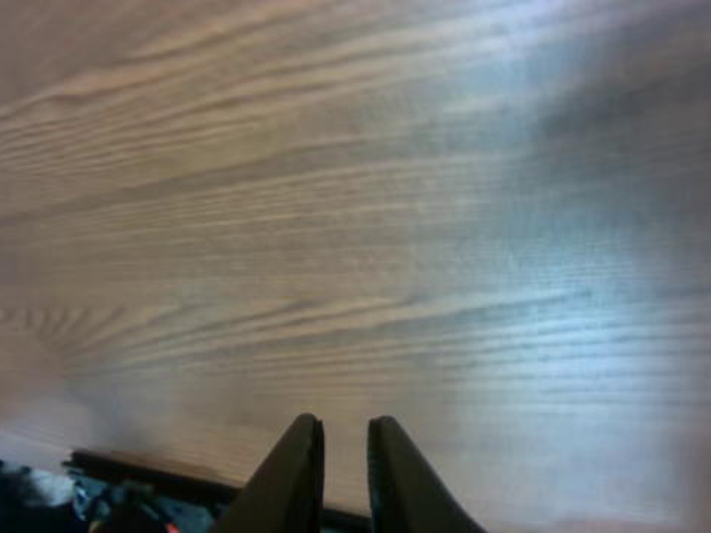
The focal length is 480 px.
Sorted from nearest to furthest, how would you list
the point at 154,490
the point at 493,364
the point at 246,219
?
the point at 493,364, the point at 246,219, the point at 154,490

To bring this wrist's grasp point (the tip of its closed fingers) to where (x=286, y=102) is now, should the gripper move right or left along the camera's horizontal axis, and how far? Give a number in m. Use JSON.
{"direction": "left", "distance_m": 0.032}

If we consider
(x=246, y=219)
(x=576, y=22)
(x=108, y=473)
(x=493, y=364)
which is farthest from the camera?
(x=108, y=473)

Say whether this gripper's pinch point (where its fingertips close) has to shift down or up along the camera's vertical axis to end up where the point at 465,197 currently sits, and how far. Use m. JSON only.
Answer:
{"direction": "up", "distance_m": 0.067}

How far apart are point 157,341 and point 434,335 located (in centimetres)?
23.4

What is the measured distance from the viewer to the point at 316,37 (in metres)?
0.218

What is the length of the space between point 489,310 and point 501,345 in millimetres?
23

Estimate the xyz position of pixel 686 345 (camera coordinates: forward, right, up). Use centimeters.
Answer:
(21.8, 14.9, -3.6)

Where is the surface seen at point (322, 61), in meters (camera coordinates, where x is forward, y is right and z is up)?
(0.222, -0.016, 0.095)

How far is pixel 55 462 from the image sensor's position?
24.27 inches

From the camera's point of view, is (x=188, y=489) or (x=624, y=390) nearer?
(x=624, y=390)

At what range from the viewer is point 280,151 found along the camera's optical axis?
25.4cm

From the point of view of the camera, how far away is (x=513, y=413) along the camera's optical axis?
276 millimetres

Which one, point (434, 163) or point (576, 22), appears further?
point (434, 163)

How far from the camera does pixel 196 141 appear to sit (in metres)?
0.273

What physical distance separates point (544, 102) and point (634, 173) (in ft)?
0.151

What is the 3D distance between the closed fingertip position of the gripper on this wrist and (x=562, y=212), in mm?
160

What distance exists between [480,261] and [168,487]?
412mm

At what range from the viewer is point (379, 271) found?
266 millimetres

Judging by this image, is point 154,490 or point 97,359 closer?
point 97,359

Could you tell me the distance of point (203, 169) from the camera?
28.0 cm

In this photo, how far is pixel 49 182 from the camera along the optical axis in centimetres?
34.5

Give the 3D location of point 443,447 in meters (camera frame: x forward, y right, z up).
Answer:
(0.311, 0.057, -0.117)

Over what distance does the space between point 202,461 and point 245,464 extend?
58 millimetres

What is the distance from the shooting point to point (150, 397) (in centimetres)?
43.2

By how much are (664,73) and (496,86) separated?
59 millimetres

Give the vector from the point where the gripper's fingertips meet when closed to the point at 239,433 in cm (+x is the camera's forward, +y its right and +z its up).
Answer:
(30.5, -9.5, -10.5)
